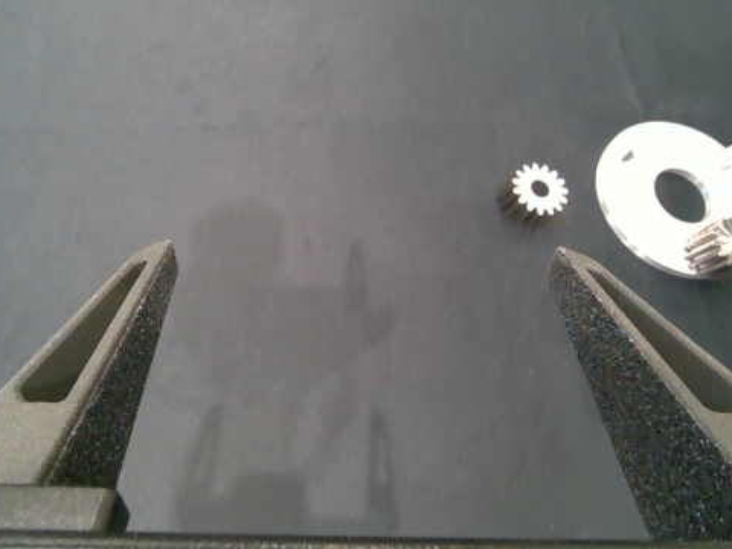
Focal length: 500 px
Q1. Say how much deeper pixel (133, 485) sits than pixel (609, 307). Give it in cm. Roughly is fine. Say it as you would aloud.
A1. Eighteen centimetres.

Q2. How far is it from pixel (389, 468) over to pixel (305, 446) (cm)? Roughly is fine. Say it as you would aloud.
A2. Five centimetres.

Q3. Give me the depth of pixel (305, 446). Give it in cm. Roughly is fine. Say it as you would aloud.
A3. Thirty-one centimetres.

